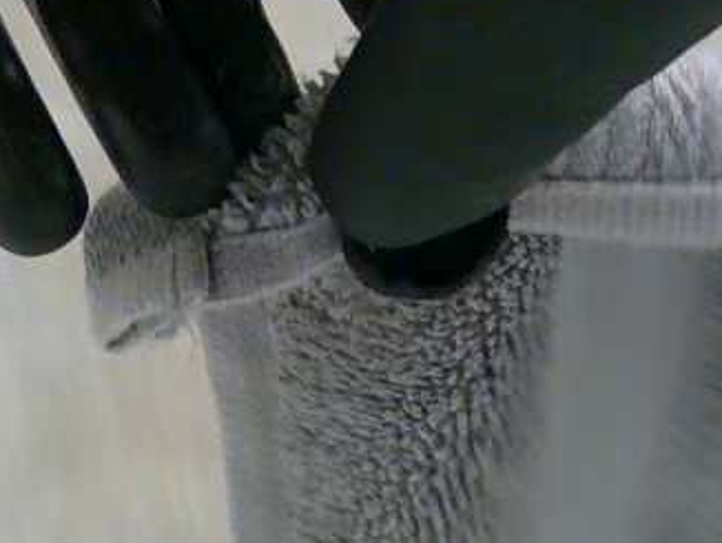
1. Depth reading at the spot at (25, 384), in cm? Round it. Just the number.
56
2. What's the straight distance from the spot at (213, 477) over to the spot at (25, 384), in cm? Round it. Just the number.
14
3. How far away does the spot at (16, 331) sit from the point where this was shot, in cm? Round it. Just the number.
57
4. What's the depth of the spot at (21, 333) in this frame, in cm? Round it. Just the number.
57
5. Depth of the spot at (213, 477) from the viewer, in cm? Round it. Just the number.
58
